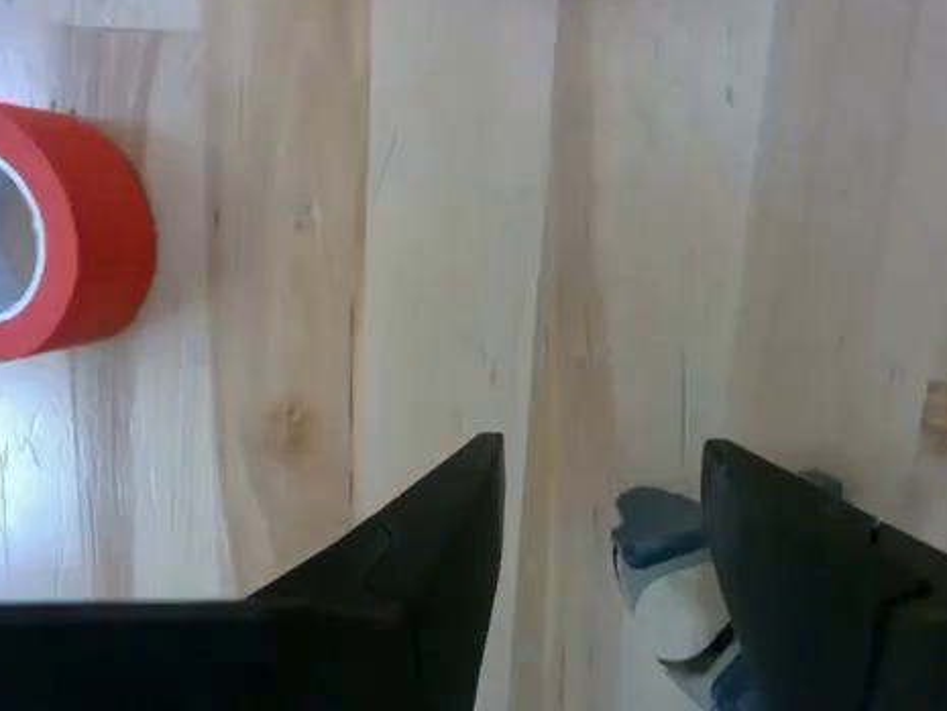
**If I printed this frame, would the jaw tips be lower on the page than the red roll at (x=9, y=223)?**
Yes.

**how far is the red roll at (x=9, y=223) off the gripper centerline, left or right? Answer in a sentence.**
Lining my fingers up with the red roll at (x=9, y=223) takes a sideways move of 0.155 m left.

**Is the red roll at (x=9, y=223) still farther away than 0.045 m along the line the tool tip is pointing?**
Yes.

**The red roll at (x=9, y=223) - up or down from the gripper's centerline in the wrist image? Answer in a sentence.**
From the wrist cam's viewpoint, getting the tool on the red roll at (x=9, y=223) means going up.

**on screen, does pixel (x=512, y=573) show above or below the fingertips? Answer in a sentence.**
In the photo, pixel (x=512, y=573) is below the fingertips.

